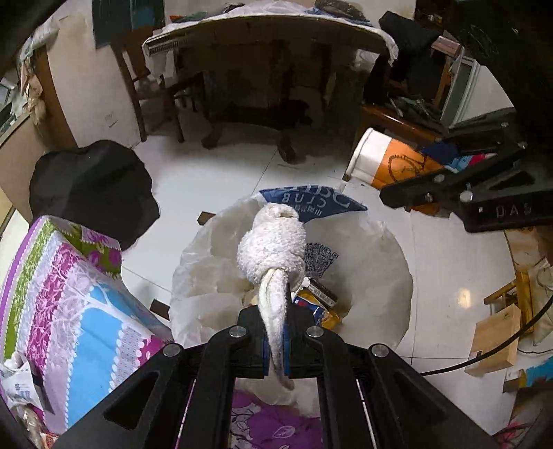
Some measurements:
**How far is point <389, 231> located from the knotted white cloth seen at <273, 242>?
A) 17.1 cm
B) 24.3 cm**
A)

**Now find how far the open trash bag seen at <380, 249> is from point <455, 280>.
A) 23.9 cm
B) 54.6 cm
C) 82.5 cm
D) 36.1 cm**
C)

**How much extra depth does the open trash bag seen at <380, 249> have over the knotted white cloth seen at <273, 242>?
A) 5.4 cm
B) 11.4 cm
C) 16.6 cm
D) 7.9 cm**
B)

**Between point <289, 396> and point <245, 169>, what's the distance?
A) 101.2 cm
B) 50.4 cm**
A)

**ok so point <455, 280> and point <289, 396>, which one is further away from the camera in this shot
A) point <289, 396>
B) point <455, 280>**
B)

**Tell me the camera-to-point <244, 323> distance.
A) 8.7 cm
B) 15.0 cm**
A)

